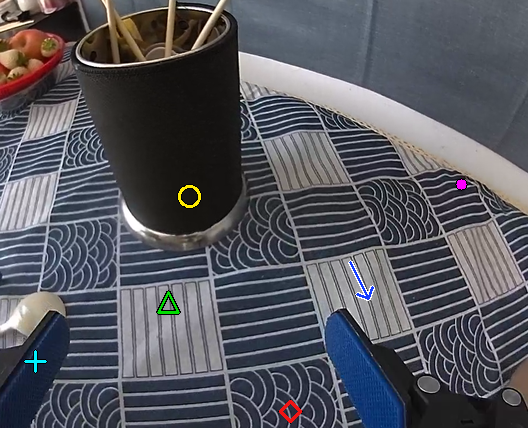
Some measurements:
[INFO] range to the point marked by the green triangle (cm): 24.2
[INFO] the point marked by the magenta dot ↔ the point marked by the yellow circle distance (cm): 28.3
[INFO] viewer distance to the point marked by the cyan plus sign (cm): 7.5
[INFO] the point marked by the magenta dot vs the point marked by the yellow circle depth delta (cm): 8.6
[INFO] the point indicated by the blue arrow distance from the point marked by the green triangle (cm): 15.4
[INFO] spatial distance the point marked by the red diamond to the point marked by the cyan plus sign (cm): 17.5
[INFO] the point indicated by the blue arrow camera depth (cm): 25.1
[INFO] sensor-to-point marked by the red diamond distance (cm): 19.9
